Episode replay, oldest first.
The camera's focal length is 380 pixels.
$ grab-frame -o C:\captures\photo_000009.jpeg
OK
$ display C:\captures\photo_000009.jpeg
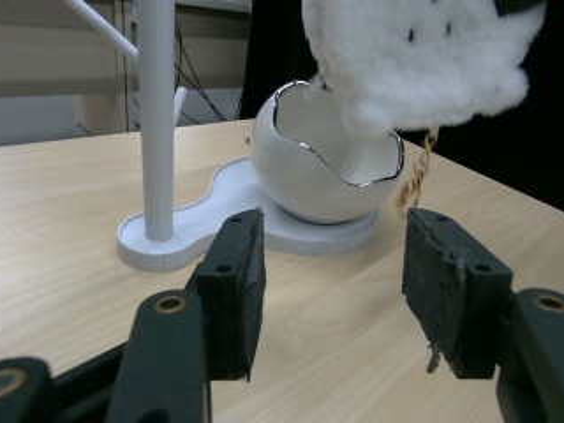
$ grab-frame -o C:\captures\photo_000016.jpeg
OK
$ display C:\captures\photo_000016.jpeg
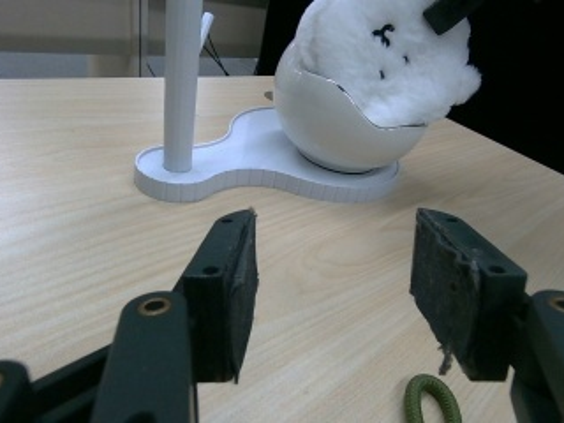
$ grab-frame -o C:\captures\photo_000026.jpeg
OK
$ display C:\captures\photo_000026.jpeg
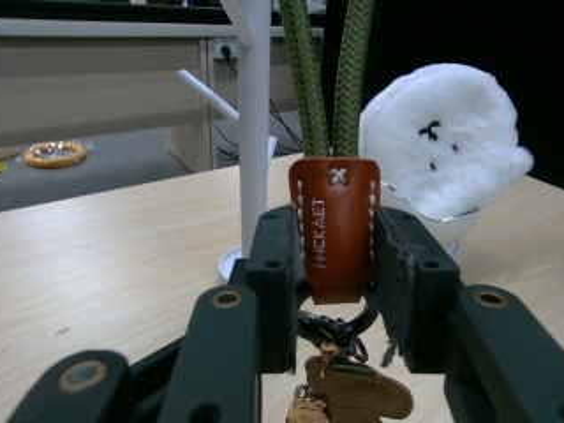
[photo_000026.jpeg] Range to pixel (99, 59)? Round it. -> About 138 cm.
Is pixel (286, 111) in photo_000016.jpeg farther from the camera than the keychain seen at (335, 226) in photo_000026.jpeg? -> Yes.
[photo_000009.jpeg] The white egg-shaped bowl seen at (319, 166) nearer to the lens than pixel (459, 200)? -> Yes.
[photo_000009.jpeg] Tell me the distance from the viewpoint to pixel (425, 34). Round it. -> About 21 cm.
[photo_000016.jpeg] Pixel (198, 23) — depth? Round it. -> About 23 cm.
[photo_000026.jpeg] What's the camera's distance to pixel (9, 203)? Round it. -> About 166 cm.
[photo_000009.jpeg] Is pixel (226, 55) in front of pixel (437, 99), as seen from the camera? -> No.
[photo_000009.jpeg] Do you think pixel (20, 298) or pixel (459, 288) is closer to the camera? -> Pixel (459, 288).
